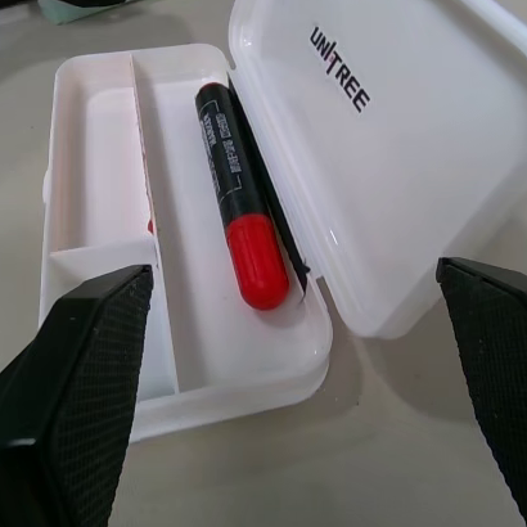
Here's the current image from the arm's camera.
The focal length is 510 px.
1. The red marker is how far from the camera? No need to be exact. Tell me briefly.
Approximately 17 centimetres.
